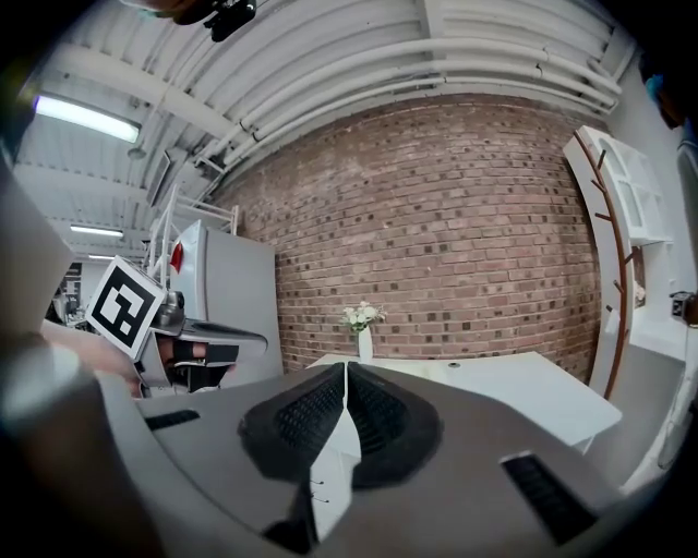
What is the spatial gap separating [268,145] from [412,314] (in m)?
1.958

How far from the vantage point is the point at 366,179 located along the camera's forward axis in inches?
36.00

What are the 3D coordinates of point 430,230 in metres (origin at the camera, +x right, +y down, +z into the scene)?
(0.428, -0.269, 0.786)

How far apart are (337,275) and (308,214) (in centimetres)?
48.5

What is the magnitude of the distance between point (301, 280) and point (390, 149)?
1.034 meters

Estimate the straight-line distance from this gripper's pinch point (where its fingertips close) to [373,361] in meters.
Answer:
0.839

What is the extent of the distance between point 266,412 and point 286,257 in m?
1.181

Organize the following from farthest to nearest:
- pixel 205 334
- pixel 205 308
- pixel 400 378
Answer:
pixel 205 308
pixel 205 334
pixel 400 378

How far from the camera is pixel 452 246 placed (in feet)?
2.443

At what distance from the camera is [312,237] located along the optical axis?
41.36 inches

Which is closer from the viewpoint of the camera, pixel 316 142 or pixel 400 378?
pixel 400 378

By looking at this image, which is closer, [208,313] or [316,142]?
[208,313]

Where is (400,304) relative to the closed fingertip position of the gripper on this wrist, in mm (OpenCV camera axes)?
(285, 68, 735)

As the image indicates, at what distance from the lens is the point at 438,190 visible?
76.1 centimetres

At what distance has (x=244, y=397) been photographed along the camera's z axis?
58 mm

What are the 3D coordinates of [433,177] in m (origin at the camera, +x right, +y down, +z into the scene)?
(0.477, -0.587, 0.769)

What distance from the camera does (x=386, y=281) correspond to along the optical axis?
0.872 metres

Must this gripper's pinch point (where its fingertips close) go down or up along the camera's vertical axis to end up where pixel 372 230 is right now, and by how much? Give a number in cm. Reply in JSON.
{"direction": "up", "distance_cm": 34.5}

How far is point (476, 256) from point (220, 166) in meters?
2.313

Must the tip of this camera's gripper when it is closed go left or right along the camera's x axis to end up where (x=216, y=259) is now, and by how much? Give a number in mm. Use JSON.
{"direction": "left", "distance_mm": 649}

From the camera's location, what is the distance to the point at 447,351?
2.429 feet

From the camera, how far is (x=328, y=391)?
3.43 inches

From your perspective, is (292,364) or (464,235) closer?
(464,235)

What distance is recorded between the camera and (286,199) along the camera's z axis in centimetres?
115.1

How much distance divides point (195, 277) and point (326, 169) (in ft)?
3.400

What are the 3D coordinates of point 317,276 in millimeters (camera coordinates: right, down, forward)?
(-192, -35, 1030)

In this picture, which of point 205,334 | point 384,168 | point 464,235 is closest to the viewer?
point 205,334
